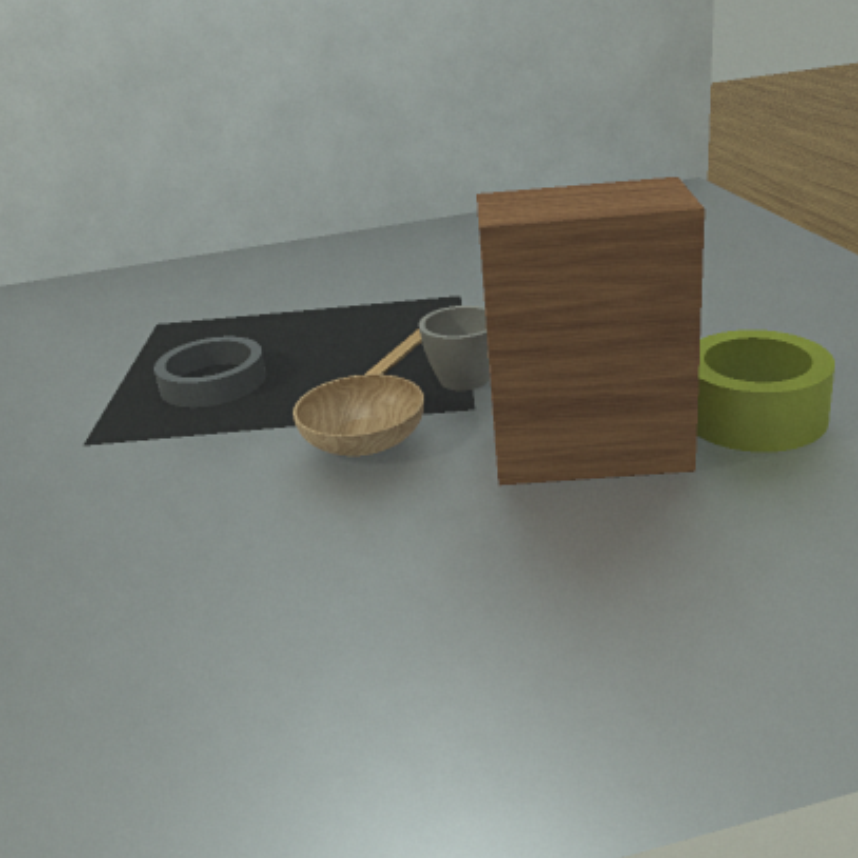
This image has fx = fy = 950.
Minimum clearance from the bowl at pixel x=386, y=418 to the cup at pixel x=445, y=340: 38 millimeters
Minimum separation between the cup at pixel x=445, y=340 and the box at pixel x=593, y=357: 64 millimeters
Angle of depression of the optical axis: 29°
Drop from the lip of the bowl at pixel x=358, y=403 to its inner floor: 28 millimeters
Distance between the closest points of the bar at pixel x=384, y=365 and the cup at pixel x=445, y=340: 48 millimeters
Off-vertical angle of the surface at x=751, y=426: 0°
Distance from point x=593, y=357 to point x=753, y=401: 127 millimeters
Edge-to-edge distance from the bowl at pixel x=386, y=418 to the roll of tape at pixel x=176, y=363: 94 millimeters
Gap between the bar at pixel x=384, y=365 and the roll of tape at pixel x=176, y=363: 91 millimeters
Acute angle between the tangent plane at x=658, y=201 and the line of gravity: 89°
